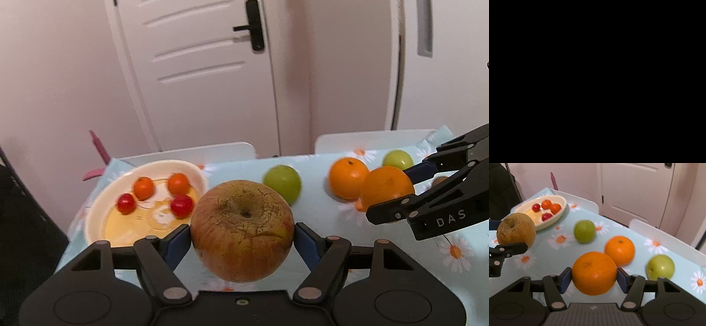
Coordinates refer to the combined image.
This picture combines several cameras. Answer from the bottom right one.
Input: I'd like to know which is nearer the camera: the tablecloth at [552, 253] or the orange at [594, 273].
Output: the orange
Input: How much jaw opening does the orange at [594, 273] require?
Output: roughly 4.9 centimetres
